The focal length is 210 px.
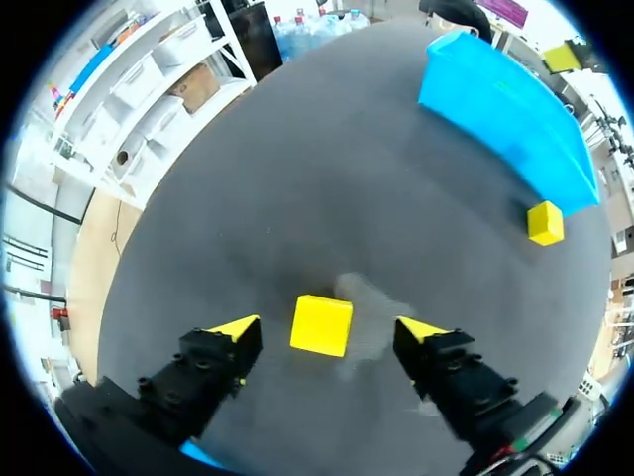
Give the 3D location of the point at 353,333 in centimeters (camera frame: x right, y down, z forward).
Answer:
(1.8, 6.1, 13.0)

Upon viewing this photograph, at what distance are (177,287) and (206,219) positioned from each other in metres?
0.067

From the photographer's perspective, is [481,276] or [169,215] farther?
[169,215]

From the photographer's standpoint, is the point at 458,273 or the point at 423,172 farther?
the point at 423,172

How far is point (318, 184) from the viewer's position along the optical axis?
15.7 cm

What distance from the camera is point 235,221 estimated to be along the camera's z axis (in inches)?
6.16

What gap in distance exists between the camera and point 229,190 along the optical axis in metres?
0.164

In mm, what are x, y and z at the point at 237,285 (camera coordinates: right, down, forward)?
(-67, 32, 145)

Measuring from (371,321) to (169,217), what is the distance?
0.207 meters

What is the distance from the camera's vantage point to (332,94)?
0.181m

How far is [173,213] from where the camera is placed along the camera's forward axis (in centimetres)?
16.6

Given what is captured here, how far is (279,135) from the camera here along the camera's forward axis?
17.3cm

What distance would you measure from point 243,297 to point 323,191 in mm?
99

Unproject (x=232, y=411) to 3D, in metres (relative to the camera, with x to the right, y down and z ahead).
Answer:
(-0.081, 0.144, 0.121)

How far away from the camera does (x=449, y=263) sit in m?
0.134

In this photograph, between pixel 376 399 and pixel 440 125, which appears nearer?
pixel 376 399

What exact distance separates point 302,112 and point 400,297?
0.188 metres

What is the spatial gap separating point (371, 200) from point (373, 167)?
0.030m

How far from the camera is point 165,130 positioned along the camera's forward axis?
796 millimetres

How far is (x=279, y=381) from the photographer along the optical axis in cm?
12.6

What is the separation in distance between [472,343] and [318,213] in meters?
0.127
